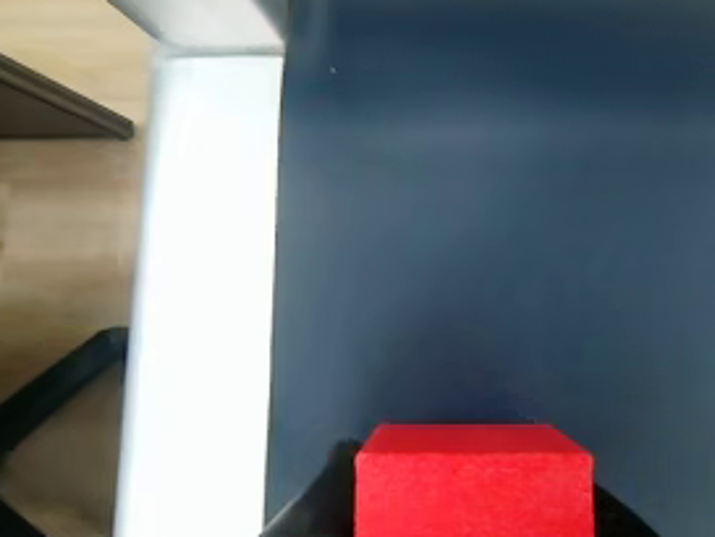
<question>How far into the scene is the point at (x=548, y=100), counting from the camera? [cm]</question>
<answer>roughly 19.1 centimetres</answer>
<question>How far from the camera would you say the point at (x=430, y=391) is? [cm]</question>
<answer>roughly 18.9 centimetres</answer>
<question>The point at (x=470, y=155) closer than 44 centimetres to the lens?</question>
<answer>yes</answer>
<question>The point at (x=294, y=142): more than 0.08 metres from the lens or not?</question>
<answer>yes</answer>
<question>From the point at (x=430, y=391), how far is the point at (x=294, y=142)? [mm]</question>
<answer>roughly 60 millimetres</answer>
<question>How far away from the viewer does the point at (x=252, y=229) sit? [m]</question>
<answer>roughly 0.200 metres</answer>
